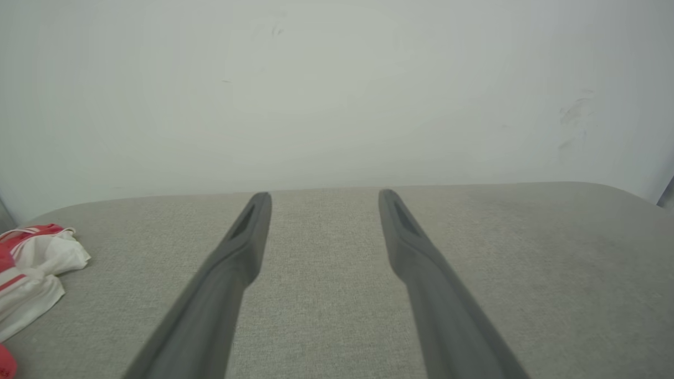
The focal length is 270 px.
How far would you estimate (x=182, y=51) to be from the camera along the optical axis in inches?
19.67

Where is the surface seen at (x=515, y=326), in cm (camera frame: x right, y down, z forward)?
(16.0, 12.2, 23.9)

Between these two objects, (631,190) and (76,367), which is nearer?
(76,367)

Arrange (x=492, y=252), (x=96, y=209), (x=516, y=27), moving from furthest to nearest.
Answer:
(x=516, y=27) → (x=96, y=209) → (x=492, y=252)

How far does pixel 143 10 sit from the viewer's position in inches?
18.14

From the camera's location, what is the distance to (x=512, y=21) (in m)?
0.554

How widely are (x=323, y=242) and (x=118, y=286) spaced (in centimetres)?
21.5

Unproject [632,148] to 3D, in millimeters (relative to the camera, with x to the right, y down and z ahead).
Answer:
(888, -121, 759)

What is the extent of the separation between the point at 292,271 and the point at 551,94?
75.1cm

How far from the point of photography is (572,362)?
21.3cm

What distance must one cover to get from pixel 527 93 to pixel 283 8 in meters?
0.592

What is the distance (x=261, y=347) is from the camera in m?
0.219

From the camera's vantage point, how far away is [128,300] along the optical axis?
254mm

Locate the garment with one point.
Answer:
(29,271)

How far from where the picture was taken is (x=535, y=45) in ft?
1.914

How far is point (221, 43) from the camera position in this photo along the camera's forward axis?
502 millimetres

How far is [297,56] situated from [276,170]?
0.839 ft

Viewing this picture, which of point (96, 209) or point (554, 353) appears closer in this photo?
point (554, 353)
